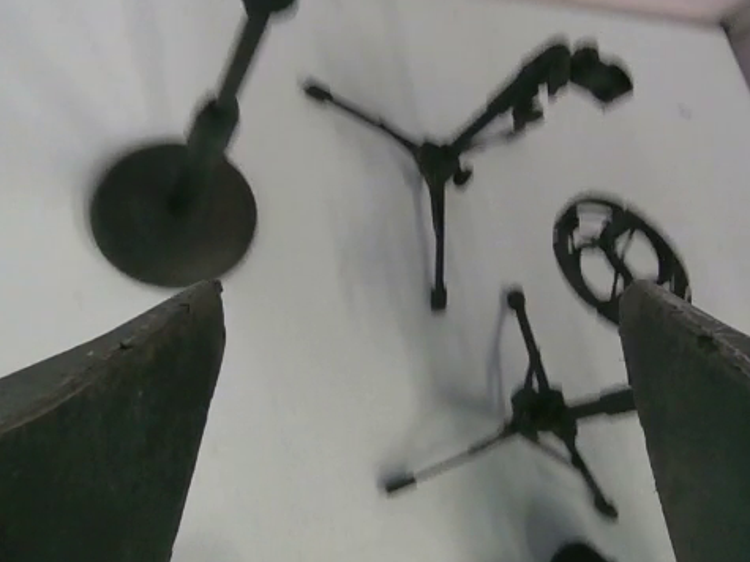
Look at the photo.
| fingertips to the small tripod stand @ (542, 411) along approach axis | 12 centimeters |
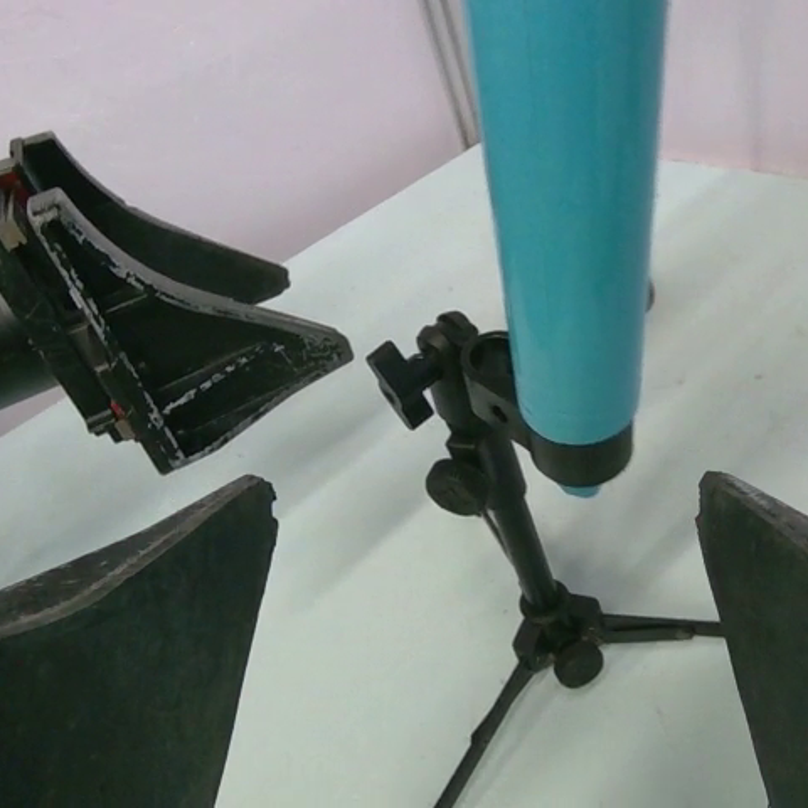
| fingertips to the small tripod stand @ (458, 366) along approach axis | 7 centimeters |
